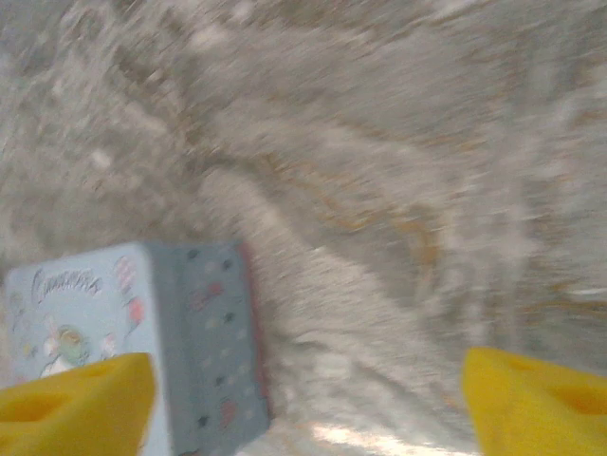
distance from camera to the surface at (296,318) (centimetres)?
Somewhere near 22cm.
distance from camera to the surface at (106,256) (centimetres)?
Somewhere near 19cm.
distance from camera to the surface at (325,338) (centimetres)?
Somewhere near 21cm.
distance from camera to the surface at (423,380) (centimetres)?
Somewhere near 18cm.
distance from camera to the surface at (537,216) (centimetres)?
Somewhere near 15cm.
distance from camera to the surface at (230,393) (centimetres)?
Somewhere near 20cm.
